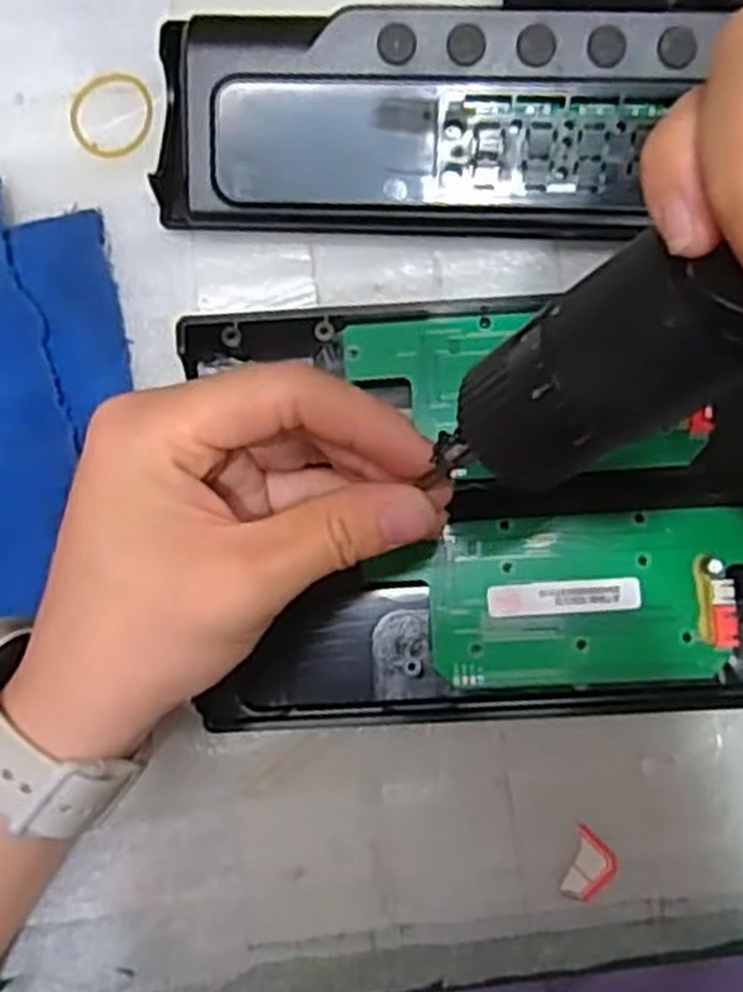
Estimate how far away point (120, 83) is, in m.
0.333
